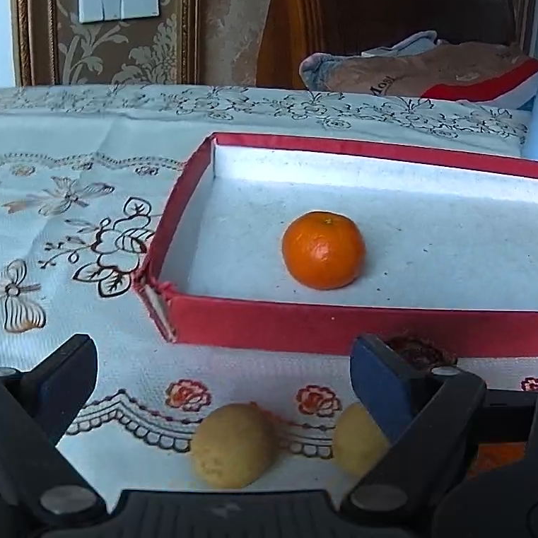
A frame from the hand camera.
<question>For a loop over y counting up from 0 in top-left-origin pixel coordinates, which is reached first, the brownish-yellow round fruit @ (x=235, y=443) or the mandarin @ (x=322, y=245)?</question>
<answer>The mandarin.</answer>
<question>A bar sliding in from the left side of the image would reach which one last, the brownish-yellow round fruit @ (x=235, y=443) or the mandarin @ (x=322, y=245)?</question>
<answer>The mandarin.</answer>
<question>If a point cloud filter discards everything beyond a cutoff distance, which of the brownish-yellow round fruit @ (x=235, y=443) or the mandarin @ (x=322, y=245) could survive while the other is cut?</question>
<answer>The brownish-yellow round fruit.</answer>
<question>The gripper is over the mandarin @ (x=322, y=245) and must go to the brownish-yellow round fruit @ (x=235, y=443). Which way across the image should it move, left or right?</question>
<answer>Left.</answer>
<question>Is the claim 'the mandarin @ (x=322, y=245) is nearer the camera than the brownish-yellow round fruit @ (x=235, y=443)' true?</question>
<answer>No.</answer>
